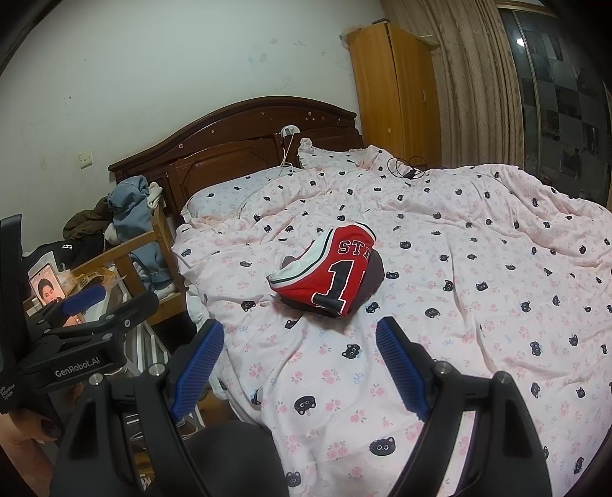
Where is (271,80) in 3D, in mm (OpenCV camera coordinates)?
(-177, -1130, 1183)

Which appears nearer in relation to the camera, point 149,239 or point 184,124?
point 149,239

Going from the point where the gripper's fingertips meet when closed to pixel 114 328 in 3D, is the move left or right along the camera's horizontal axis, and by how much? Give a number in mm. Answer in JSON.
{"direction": "left", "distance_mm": 174}

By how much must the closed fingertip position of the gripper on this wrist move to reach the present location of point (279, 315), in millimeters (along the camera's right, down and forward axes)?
(-40, 80, 335)

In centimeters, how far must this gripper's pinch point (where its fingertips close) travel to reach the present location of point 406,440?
25.9

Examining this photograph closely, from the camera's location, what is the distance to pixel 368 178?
103.7 centimetres

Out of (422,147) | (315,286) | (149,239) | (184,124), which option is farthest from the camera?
(422,147)

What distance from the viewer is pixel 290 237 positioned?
30.31 inches

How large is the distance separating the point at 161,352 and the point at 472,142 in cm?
239.9

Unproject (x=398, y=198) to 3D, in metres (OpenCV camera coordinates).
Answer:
(0.401, -0.238, 0.863)

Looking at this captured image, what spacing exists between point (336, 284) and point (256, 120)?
4.152 feet

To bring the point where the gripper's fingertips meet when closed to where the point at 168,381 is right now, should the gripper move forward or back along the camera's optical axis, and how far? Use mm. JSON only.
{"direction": "back", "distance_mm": 57}

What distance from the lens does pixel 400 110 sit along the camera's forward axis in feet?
4.329

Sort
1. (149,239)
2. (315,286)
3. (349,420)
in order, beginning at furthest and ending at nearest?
(149,239), (315,286), (349,420)

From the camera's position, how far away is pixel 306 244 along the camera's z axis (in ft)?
2.305

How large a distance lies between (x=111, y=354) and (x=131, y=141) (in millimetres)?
1317

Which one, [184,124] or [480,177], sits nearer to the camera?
[480,177]

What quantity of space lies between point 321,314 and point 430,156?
1845mm

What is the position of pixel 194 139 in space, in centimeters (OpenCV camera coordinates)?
(-59.3, -67.3, 112.4)

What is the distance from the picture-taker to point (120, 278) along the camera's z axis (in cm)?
59.1

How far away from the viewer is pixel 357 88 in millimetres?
1499

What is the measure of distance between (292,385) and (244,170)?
1.223m

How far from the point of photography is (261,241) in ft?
2.469

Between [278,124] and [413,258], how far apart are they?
1210mm

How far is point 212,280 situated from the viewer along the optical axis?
22.40 inches

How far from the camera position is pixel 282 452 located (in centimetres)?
24.4

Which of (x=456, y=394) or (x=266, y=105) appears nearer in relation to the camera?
(x=456, y=394)
